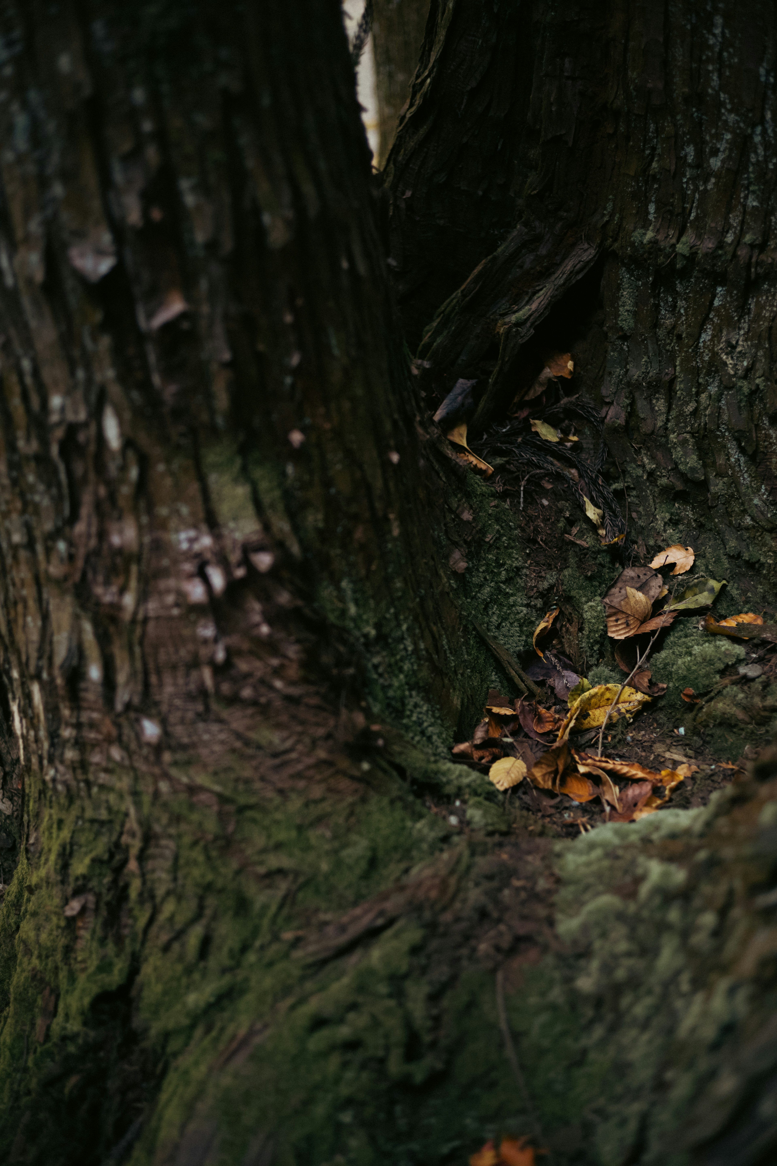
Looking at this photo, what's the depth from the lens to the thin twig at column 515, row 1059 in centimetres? 51.3 centimetres.
